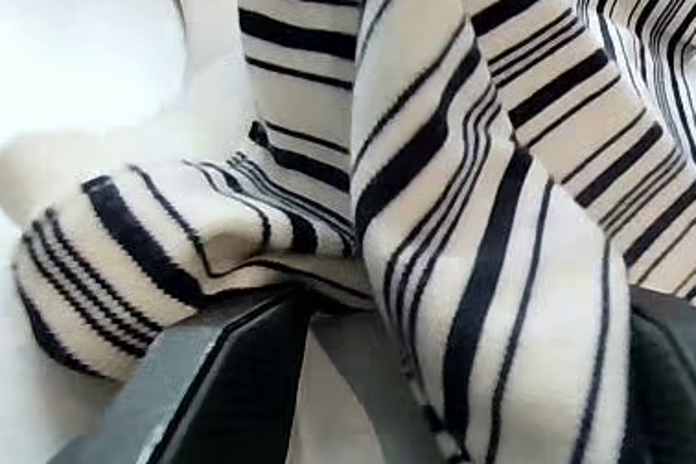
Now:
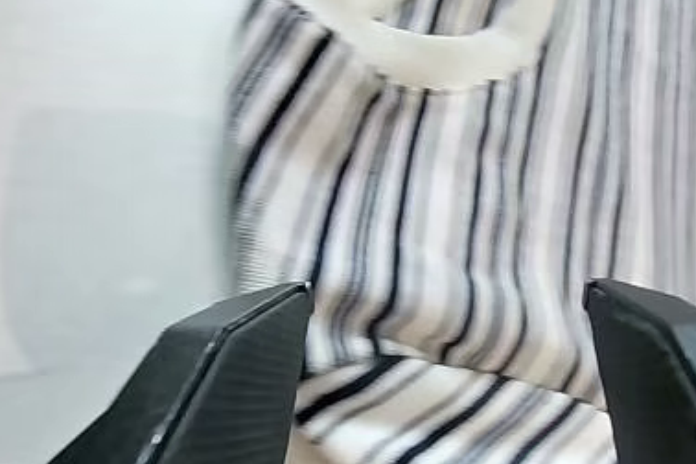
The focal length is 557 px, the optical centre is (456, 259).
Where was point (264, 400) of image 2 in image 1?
on the gripper
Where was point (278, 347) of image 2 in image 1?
on the gripper
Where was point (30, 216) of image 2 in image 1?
out of view
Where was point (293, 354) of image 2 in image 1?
on the gripper
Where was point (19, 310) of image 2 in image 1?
out of view
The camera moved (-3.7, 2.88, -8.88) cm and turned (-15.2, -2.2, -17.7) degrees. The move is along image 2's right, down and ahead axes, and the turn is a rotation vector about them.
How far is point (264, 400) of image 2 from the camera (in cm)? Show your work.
Match in image 1: it moves with the camera, so can't triangulate
Depth ≈ 8.2 cm
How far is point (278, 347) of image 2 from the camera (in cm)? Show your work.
Match in image 1: it moves with the camera, so can't triangulate
Depth ≈ 8.8 cm
